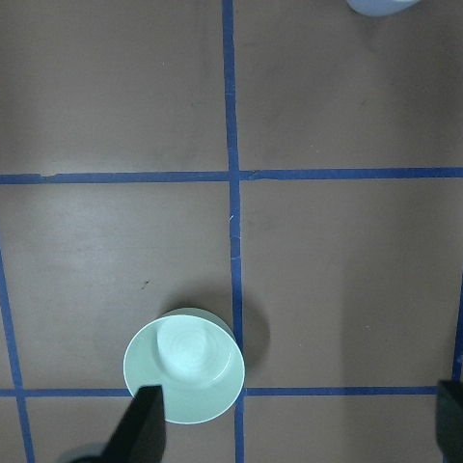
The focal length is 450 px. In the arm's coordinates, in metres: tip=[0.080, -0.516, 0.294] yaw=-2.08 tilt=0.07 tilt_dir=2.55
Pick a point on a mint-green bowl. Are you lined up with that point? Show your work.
Mint-green bowl: at (186, 351)
Where the gripper would land: (279, 238)
Offset right in the picture ≈ -0.105 m
Offset up in the picture ≈ -0.125 m
Picture right, in the arm's axes = (cos(yaw), sin(yaw)) = (cos(-2.08), sin(-2.08)) = (-0.487, -0.873)
Picture up, in the arm's axes = (-sin(yaw), cos(yaw)) = (0.873, -0.487)
Move = offset right × picture right + offset up × picture up = -0.105 × (-0.487, -0.873) + (-0.125) × (0.873, -0.487) = (-0.058, 0.153) m
New position = tip + move = (0.080, -0.516) + (-0.058, 0.153) = (0.022, -0.363) m
Length of the move = √((-0.058)² + 0.153²) = 0.164 m
Lined up (within 0.02 m)? 0.164 ≥ 0.02, so no
